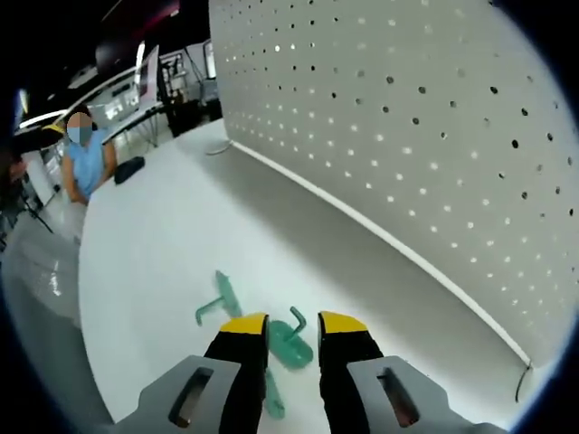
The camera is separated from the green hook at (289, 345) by 12.5 cm.
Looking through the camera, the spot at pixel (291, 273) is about 17.1 cm away.
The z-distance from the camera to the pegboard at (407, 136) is 11.7 cm.
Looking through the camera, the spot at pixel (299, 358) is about 11.8 cm away.
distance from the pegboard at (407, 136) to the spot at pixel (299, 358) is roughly 18.7 cm
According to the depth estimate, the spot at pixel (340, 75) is 12.4 cm from the camera.
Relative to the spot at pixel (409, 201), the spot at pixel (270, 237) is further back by 5.2 cm.
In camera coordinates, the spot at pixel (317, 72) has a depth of 13.8 cm.
